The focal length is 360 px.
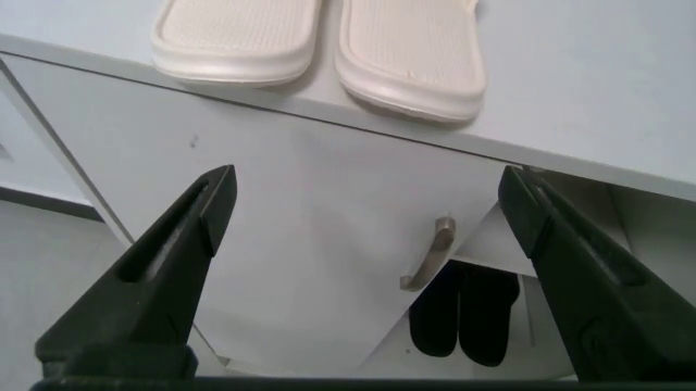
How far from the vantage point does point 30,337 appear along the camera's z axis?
0.669 m

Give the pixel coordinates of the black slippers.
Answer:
(470, 308)
